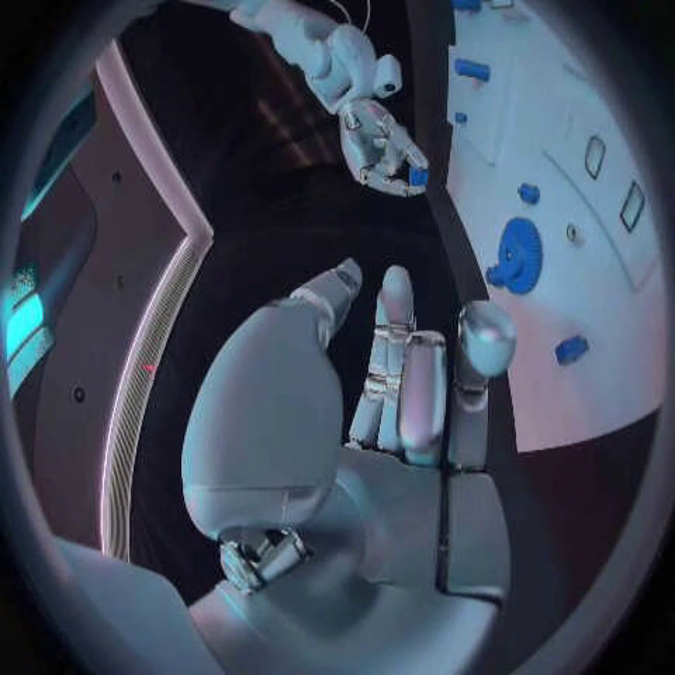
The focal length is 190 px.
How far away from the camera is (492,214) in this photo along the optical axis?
18.1 centimetres

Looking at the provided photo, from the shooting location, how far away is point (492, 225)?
186 millimetres

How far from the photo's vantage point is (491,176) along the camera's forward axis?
0.530 ft

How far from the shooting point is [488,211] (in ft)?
0.621

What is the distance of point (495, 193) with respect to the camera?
0.534 feet
